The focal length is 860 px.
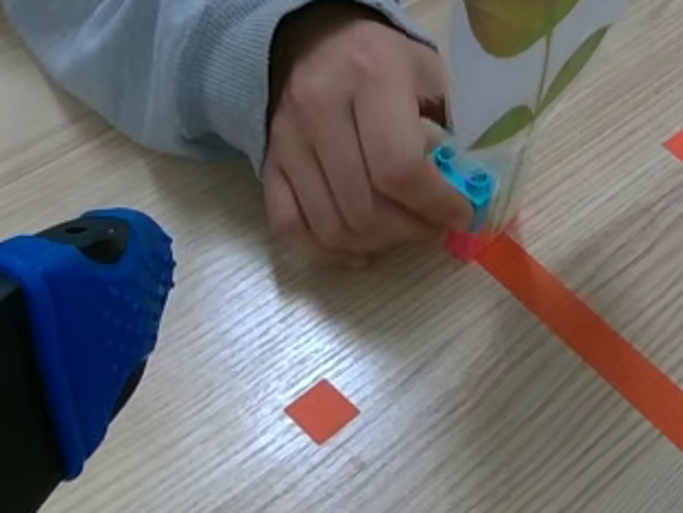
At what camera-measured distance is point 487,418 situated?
12.46 inches

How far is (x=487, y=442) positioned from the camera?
0.311 m

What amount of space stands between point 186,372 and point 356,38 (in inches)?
5.63

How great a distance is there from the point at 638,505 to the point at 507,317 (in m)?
0.085

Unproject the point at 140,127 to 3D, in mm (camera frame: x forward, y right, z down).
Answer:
(385, -89, -58)

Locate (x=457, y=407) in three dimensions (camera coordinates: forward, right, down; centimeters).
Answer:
(31.9, 4.3, 5.5)

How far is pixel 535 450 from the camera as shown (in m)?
0.309

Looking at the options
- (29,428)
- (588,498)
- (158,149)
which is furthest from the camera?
(158,149)

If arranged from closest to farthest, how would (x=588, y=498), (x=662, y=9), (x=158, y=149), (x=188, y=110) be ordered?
(x=588, y=498) → (x=188, y=110) → (x=158, y=149) → (x=662, y=9)

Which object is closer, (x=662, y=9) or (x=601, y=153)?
(x=601, y=153)

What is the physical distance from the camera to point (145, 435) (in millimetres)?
314

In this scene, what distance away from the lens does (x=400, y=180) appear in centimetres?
30.2

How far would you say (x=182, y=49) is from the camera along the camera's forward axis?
0.338 metres

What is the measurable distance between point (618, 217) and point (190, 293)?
186 millimetres

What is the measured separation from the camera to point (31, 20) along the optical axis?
1.336 feet

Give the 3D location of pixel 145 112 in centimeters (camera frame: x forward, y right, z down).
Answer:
(37.7, -8.6, -6.4)

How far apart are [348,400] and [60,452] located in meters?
0.224

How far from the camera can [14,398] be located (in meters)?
0.091

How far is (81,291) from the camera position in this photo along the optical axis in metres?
0.098

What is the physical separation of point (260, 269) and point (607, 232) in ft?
0.491

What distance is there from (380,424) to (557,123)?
0.179 meters

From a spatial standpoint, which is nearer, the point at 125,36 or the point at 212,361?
the point at 212,361

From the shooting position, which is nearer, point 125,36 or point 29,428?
point 29,428
